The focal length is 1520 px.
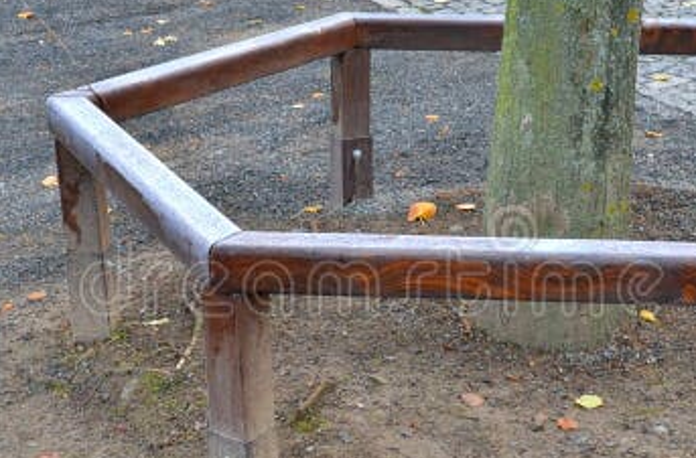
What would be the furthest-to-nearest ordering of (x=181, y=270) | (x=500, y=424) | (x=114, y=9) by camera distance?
1. (x=114, y=9)
2. (x=181, y=270)
3. (x=500, y=424)

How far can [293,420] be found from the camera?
12.6ft

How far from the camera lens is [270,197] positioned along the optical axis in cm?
557

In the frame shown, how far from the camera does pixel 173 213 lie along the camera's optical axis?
3.30 metres

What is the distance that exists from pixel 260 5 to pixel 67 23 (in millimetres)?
1075

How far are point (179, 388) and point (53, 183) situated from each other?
2049 mm

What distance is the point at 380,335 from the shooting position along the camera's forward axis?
168 inches

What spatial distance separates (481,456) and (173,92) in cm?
144

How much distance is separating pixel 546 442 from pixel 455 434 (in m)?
0.23

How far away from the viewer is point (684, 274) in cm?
299

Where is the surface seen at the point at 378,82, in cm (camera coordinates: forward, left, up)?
(714, -14, 69)

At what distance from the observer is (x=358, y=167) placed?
17.2 ft

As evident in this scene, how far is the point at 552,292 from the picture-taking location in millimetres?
2983

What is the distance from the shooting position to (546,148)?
13.3ft

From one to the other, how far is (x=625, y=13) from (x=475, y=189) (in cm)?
146

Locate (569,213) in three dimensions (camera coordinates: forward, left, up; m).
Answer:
(4.07, -0.59, 0.04)

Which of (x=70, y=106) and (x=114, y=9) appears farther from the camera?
(x=114, y=9)

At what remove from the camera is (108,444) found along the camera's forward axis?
12.5 ft

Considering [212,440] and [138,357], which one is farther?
[138,357]

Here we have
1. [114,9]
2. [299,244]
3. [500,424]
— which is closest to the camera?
[299,244]

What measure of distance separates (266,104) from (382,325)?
274cm

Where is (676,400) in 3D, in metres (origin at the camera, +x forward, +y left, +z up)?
(3.89, -0.85, -0.44)

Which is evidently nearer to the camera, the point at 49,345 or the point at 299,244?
the point at 299,244
